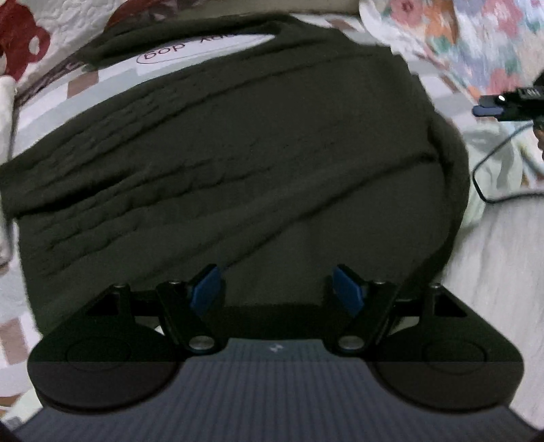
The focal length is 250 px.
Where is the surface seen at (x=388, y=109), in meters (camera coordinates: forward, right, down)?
(0.368, 0.189, -0.170)

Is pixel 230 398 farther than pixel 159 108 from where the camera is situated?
No

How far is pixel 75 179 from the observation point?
247 mm

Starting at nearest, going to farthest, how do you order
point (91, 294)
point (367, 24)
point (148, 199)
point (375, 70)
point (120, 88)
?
point (91, 294), point (148, 199), point (120, 88), point (375, 70), point (367, 24)

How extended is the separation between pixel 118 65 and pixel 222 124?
0.281 metres

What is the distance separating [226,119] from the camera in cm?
31.9

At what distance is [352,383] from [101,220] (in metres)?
0.289

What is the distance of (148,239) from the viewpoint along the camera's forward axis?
243 millimetres

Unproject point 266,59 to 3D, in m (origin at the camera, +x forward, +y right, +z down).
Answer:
(0.381, -0.012, -0.261)

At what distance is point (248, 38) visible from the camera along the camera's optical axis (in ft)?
1.367

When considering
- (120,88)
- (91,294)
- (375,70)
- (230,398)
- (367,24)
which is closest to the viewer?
(230,398)

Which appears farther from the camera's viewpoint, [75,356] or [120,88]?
[120,88]

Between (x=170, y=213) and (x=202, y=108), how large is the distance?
0.155m

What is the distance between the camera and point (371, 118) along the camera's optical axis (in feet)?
1.152

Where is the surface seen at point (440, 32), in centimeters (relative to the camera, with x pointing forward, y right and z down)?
(51.6, 51.8, -56.3)

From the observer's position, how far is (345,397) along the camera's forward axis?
0.042 meters

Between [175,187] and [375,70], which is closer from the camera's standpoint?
[175,187]

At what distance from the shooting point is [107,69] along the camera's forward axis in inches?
13.81

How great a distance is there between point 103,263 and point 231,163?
18.3 cm

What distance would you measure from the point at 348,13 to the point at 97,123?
0.710m

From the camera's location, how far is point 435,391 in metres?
0.038

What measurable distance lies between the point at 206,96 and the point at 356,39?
41.7 cm

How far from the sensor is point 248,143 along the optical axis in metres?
0.306
